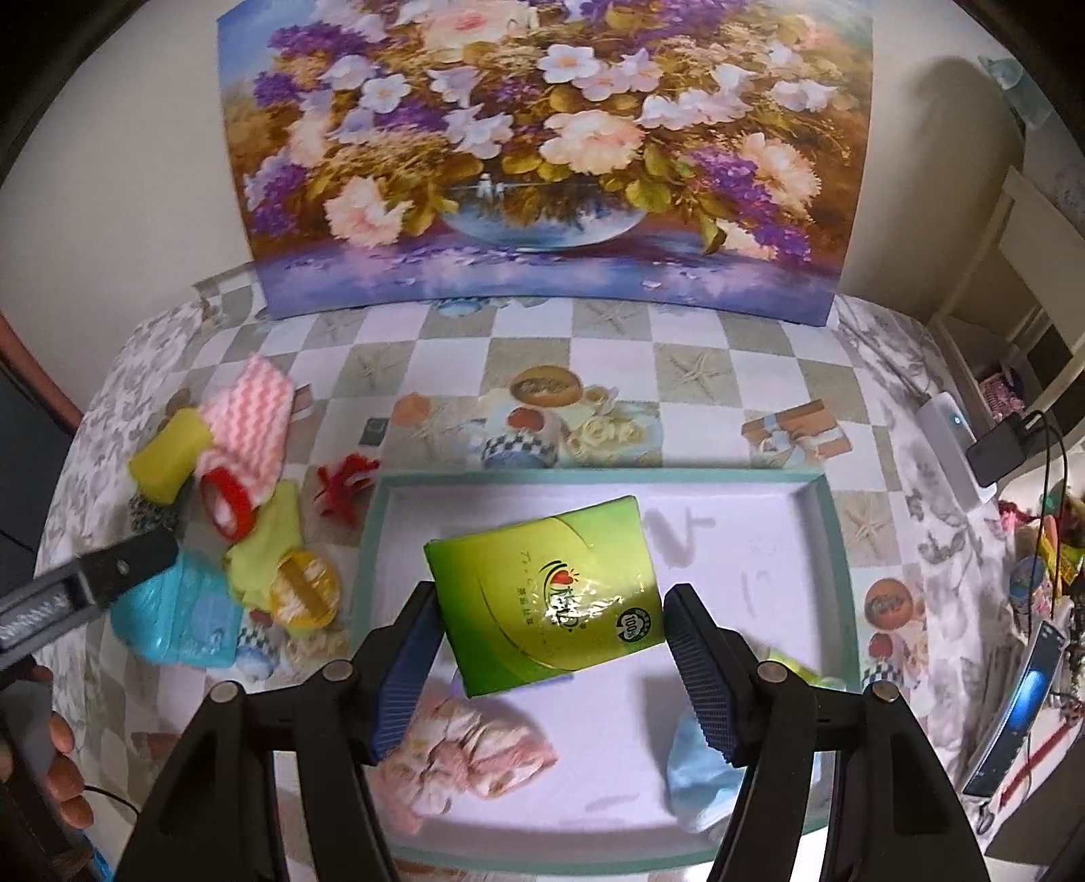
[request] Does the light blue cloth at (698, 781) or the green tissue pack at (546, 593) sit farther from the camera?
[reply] the light blue cloth
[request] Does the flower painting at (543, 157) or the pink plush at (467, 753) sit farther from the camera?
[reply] the flower painting
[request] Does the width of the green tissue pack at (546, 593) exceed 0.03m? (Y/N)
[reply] Y
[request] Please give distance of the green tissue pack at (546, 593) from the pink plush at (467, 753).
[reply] approximately 13.8cm
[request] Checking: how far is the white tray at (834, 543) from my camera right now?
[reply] approximately 22.1cm
